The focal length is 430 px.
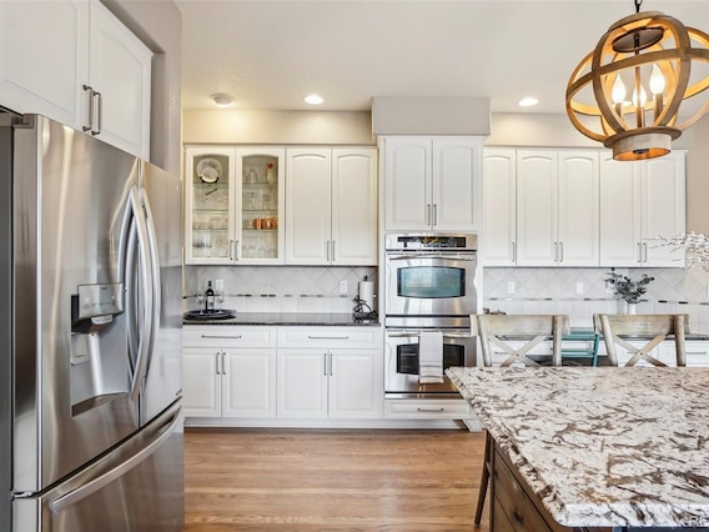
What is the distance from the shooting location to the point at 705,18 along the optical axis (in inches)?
89.1

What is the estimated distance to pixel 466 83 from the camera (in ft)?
10.4

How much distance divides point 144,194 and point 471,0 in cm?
188

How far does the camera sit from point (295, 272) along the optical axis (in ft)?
13.2

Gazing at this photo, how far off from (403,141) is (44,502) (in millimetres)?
3070

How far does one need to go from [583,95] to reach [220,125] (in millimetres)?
3031

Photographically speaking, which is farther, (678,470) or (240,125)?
(240,125)

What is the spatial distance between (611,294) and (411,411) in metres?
2.19

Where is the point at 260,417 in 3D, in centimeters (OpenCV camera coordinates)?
(-75, 121, 342)

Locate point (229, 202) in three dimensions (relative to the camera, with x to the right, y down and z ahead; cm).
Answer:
(-111, -56, 382)

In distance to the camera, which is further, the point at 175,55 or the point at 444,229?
the point at 444,229

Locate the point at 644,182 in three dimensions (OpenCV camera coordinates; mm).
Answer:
(2549, -728, 3635)

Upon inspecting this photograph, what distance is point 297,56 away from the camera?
2833 mm

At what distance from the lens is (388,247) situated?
346 cm

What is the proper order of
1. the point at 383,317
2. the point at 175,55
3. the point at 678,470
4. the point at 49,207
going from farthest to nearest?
the point at 383,317 > the point at 175,55 > the point at 49,207 > the point at 678,470

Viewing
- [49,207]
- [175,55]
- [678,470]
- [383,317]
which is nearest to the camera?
[678,470]

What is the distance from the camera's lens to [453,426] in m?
3.44

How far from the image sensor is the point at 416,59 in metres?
2.83

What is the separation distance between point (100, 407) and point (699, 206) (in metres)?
4.49

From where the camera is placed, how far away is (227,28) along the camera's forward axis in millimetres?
2519

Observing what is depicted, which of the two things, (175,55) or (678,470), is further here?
(175,55)

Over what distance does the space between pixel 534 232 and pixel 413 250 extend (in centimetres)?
113

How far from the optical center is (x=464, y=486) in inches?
98.9
